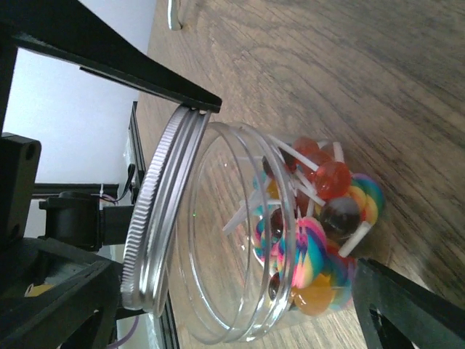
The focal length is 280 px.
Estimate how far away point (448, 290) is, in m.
0.089
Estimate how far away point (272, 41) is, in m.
0.178
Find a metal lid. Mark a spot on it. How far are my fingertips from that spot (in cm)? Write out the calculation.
Where the fingertips would meet: pixel (235, 276), depth ≈ 9.5 cm
Metal lid: pixel (149, 240), depth ≈ 8.0 cm
Ahead = object depth − fingertip depth = 8.0 − 9.5 = -1.5 cm
Right of the fingertips ≈ -2.5 cm
Down from the fingertips ≈ -1.6 cm
Total distance = √(ahead² + right² + down²) = √((-1.5)² + (-2.5)² + (-1.6)²) = 3.3 cm
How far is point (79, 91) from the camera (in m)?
0.595
